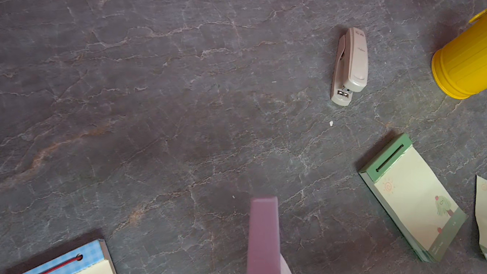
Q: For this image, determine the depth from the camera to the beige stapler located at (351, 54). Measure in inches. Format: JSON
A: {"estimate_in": 13.2}
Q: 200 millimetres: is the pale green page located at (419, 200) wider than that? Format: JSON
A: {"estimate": false}
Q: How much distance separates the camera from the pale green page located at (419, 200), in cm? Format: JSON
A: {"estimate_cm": 34.2}
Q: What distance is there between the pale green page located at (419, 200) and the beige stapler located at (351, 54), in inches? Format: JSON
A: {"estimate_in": 8.3}
